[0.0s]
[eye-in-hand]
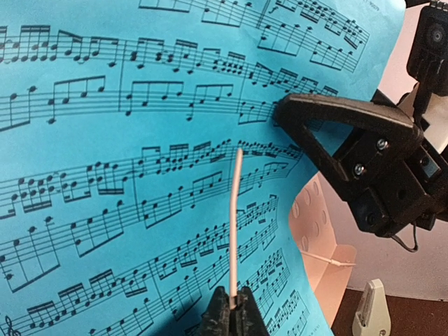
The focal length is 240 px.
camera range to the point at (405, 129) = 9.7 cm.
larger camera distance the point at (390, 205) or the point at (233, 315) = The point at (390, 205).
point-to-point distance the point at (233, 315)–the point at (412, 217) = 11.6 cm.
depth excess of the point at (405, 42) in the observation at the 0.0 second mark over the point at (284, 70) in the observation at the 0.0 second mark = 38.6 cm.
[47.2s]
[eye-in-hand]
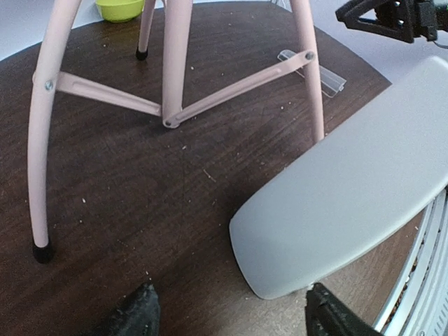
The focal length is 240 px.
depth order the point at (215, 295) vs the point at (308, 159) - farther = The point at (215, 295).
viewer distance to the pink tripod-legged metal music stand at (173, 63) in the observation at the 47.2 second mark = 17.0 cm.
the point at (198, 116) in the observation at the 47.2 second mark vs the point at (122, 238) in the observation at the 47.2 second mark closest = The point at (122, 238) in the observation at the 47.2 second mark.
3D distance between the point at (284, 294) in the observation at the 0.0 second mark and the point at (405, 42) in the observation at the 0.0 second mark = 75.8 cm.
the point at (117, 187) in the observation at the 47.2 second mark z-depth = 21.4 cm.
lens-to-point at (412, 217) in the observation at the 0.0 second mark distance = 11.0 cm.
